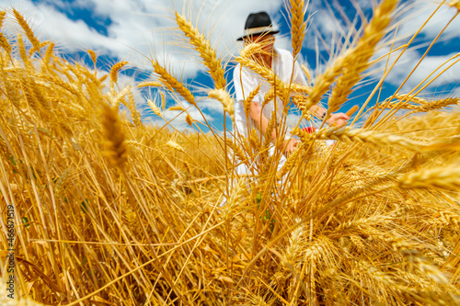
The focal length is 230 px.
Q1. How far back from the lens is the black hat (feet)?
A1. 5.6

Q2. How long does the black hat measure from end to end (feet)?
A2. 0.9

